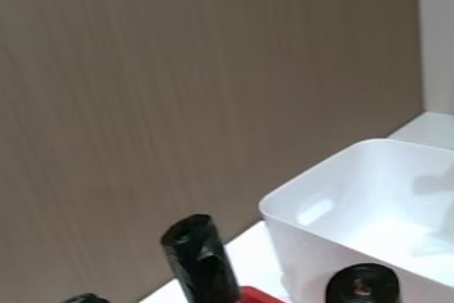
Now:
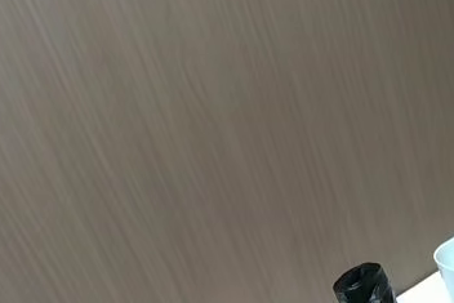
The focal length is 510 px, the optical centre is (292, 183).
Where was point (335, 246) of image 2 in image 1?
[156, 199]
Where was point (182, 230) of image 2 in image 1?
out of view
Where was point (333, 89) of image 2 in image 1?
[155, 28]
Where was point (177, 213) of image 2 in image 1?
out of view
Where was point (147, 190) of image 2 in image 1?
out of view
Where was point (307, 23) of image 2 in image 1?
out of view
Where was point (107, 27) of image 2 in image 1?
out of view
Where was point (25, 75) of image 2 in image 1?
out of view
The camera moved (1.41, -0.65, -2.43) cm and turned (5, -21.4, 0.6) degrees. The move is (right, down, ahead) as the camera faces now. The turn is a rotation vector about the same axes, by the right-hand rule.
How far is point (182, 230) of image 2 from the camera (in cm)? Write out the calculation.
In image 1: out of view, so can't triangulate
Depth ≈ 53.0 cm
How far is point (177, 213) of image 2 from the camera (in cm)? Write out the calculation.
In image 1: out of view, so can't triangulate
Depth ≈ 52.5 cm
